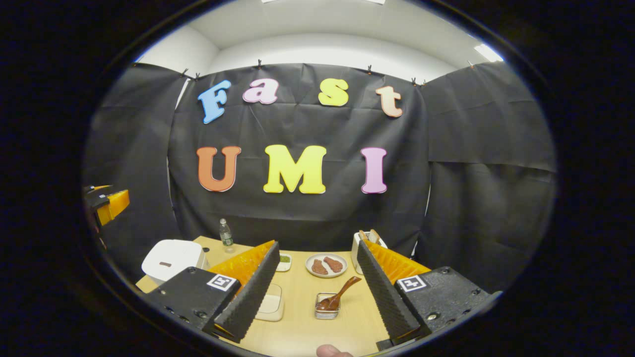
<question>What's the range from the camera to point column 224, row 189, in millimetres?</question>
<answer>858 mm</answer>
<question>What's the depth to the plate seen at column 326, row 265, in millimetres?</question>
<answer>688 mm</answer>
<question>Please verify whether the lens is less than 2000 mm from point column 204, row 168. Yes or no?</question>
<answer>yes</answer>
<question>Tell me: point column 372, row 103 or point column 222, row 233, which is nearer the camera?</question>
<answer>point column 222, row 233</answer>
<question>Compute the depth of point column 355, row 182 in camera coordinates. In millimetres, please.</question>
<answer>950 mm</answer>
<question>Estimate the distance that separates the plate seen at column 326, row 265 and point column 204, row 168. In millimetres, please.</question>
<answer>947 mm</answer>
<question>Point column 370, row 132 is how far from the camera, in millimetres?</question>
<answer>965 mm</answer>
